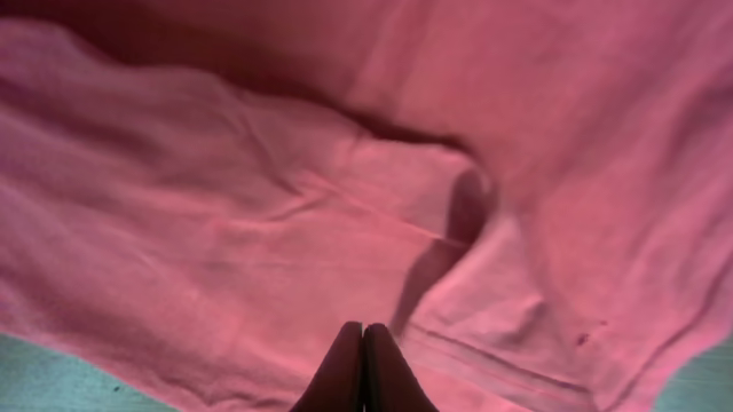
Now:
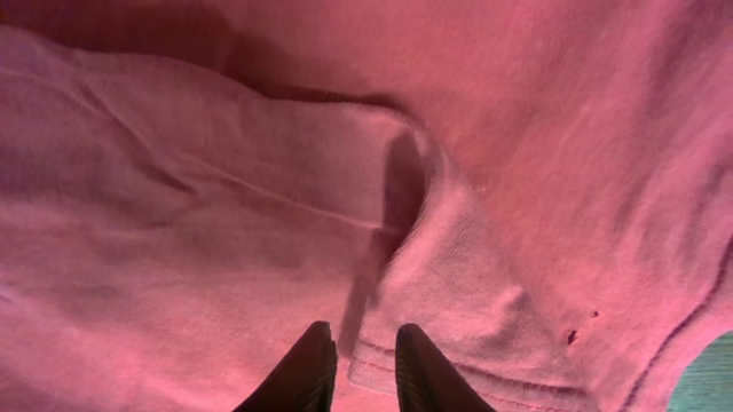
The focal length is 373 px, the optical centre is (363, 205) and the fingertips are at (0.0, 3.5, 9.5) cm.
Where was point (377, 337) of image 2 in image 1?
[424, 322]
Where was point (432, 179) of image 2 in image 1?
[491, 212]
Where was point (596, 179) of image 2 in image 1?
[615, 217]
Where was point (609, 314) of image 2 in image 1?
[616, 324]
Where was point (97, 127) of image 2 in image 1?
[239, 142]
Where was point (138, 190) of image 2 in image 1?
[262, 192]
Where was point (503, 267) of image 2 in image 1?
[529, 282]
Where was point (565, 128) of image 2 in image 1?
[595, 178]
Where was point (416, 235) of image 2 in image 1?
[473, 252]
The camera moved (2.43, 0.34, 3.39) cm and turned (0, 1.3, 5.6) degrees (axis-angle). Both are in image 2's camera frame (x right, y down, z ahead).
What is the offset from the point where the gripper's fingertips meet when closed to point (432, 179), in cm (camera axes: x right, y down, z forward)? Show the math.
In image 1: (491, 212)
Lens distortion: small
Without the rotation = (491, 212) rotated by (0, -1.3, -5.6) degrees = (482, 200)
Parallax in x = 482 - 432 = 50 px
Pixels from centre = 482 - 363 = 119 px
Depth = (focal length * move right - pixels from centre * move ahead) / parallax = (373 * 2.43 - 119 * 3.39) / 50 = (906.39 - 403.41) / 50 = 502.98 / 50 = 10.1 cm
Right of the camera = (x - centre x) * depth / focal length = (432 - 363) * 10.1 / 373 = 1.9 cm
Down from the camera = (y - centre y) * depth / focal length = (179 - 205) * 10.1 / 373 = -0.7 cm
From the fingertips = (right, down, depth) - fingertips = (1.9, -0.7, 10.1) - (0.0, 3.5, 9.5) = (1.9, -4.2, 0.6) cm
Between the fingers? no
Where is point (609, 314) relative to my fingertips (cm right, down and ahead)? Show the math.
In image 1: (616, 324)
Lens distortion: small
Without the rotation = (616, 324) rotated by (0, -1.3, -5.6) degrees = (614, 298)
Parallax in y = 298 - 314 = -16 px
Pixels from centre = 298 - 205 = 93 px
Depth = (focal length * move down - pixels from centre * move ahead) / parallax = (373 * 0.34 - 93 * 3.39) / (-16) = (126.82 - 315.27) / (-16) = -188.45 / (-16) = 11.8 cm
Right of the camera = (x - centre x) * depth / focal length = (609 - 363) * 11.8 / 373 = 7.8 cm
Down from the camera = (y - centre y) * depth / focal length = (314 - 205) * 11.8 / 373 = 3.4 cm
From the fingertips = (right, down, depth) - fingertips = (7.8, 3.4, 11.8) - (0.0, 3.5, 9.5) = (7.8, -0.1, 2.3) cm
Between the fingers? no
